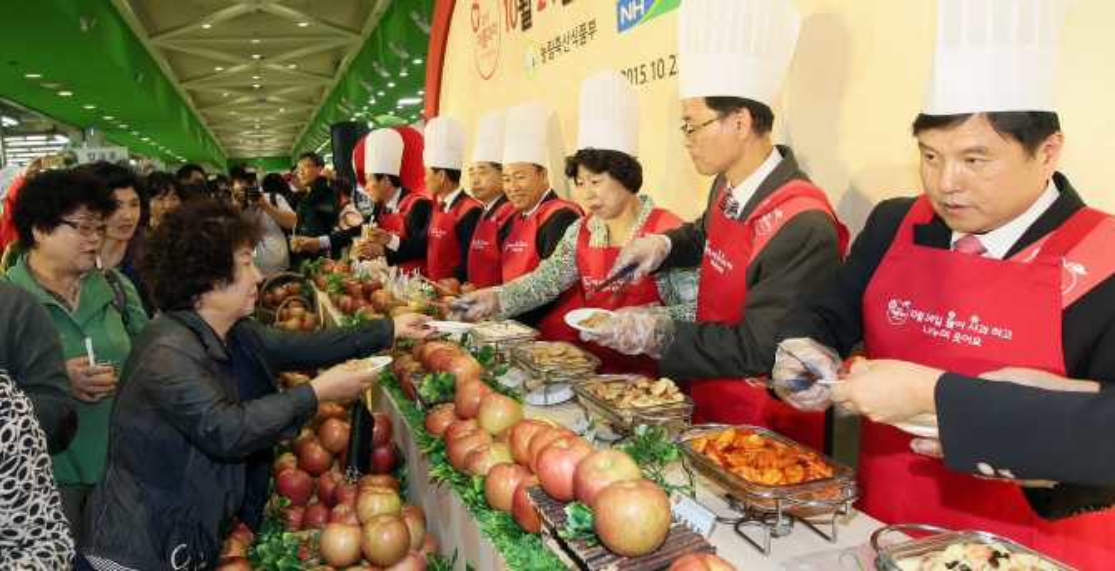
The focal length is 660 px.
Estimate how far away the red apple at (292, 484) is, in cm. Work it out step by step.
Opposite edges: (275, 486), (314, 486)
Real size: about 14.7 cm
Size in pixels = 314 - 275 = 39 px
Depth = focal length * real size / size in pixels = 660 * 14.7 / 39 = 248.8 cm
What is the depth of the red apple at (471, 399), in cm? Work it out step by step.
Opposite edges: (483, 382), (459, 417)
Real size: about 13.3 cm
Size in pixels = sqrt((483 - 459)^2 + (417 - 382)^2) = 42 px
Depth = focal length * real size / size in pixels = 660 * 13.3 / 42 = 209.0 cm
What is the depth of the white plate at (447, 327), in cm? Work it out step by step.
Opposite edges: (424, 324), (475, 326)
Real size: about 19.7 cm
Size in pixels = sqrt((475 - 424)^2 + (326 - 324)^2) = 51 px
Depth = focal length * real size / size in pixels = 660 * 19.7 / 51 = 254.9 cm
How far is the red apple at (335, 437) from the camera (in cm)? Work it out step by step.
Opposite edges: (333, 417), (333, 453)
Real size: about 14.5 cm
Size in pixels = 453 - 417 = 36 px
Depth = focal length * real size / size in pixels = 660 * 14.5 / 36 = 265.8 cm
